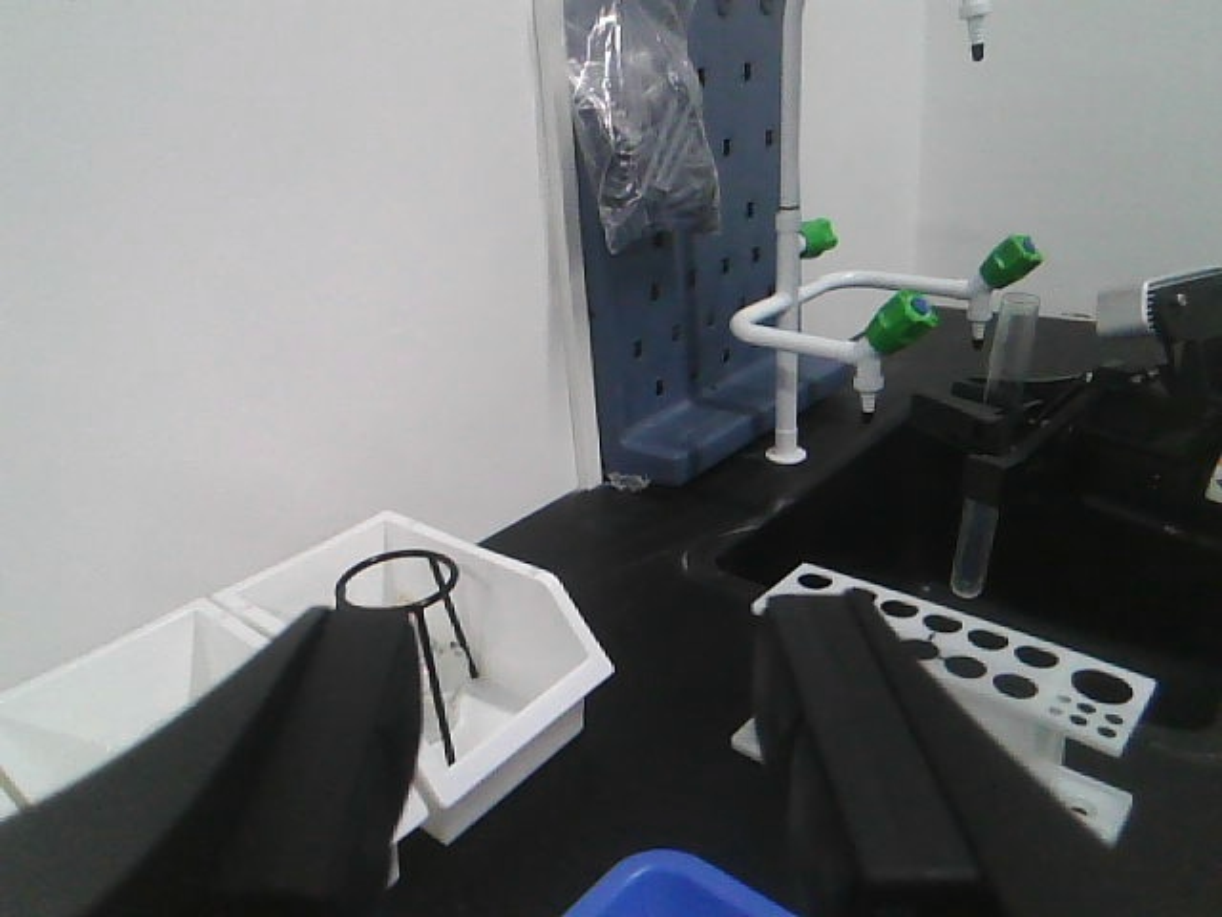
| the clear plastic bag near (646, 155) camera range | 897 mm |
